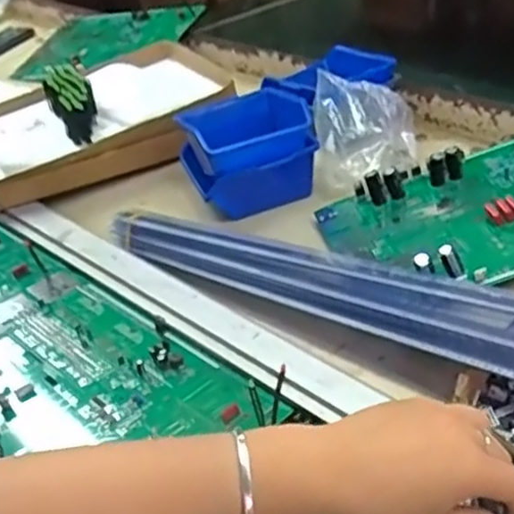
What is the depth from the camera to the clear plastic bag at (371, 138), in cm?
73.8
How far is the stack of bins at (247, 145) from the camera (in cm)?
74.7
